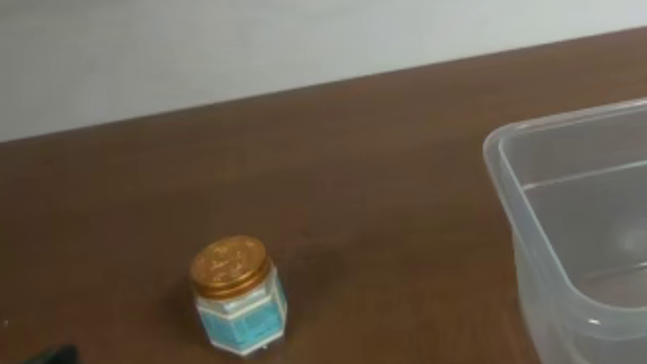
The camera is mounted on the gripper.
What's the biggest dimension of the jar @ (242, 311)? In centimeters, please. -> 6 cm
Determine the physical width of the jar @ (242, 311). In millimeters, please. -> 40 mm
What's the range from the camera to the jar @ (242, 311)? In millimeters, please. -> 316 mm
